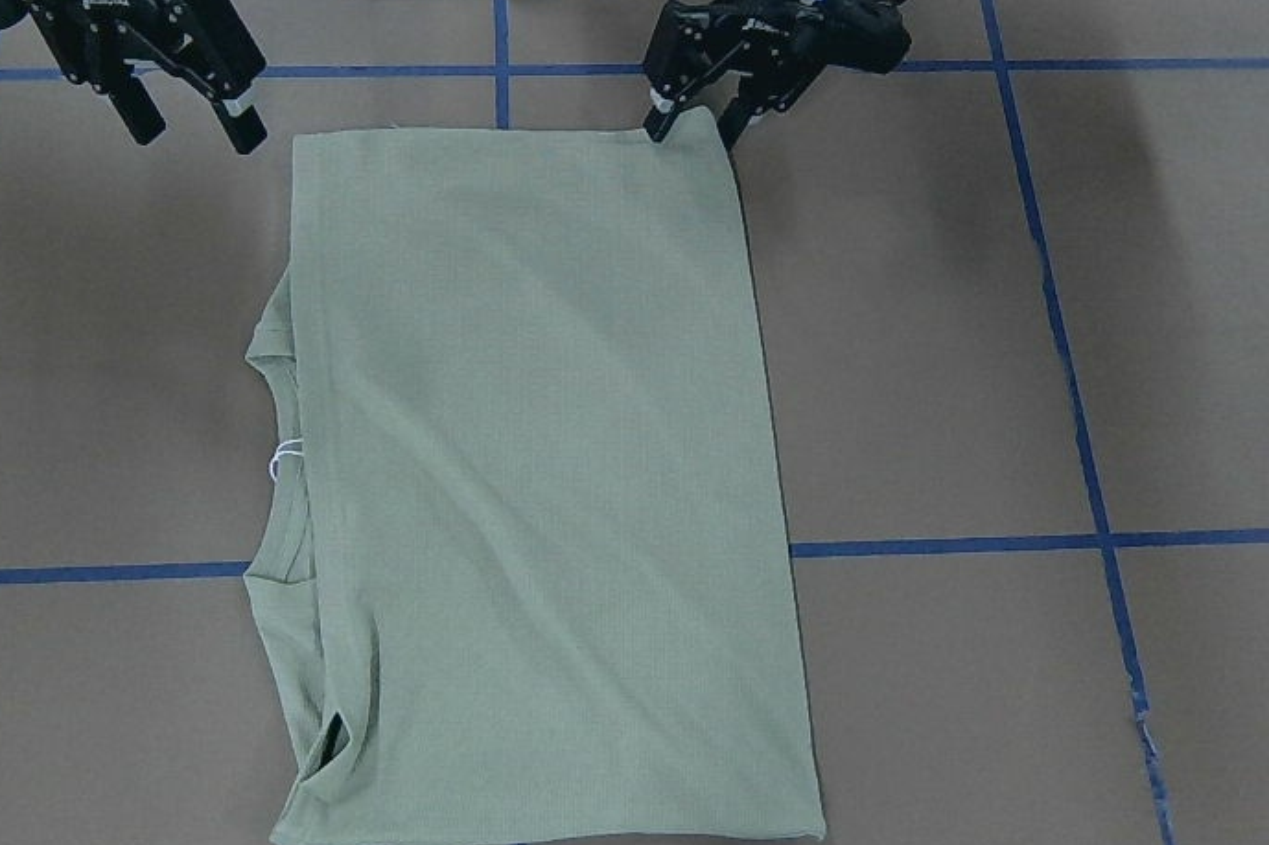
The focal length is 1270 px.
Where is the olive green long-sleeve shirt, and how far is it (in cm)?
(522, 556), 80.8 cm
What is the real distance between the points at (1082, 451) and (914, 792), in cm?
26.9
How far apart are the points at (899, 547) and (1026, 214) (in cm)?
29.4
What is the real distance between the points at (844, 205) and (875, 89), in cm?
11.4
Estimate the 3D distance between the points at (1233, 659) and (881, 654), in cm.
23.2
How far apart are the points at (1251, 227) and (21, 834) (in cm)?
94.9
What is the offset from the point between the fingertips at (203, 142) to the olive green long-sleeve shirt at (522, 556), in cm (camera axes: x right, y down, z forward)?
19.3, 25.8, 3.0
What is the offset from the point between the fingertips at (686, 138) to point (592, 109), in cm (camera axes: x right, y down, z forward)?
-7.1, -2.9, 3.2
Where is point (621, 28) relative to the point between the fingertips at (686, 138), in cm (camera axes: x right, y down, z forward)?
-4.7, -10.2, 6.6
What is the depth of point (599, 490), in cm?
84.4
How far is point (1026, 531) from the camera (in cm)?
85.4
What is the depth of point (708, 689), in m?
0.781
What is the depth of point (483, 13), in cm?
102.1
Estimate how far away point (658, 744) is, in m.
0.758
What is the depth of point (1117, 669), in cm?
81.9
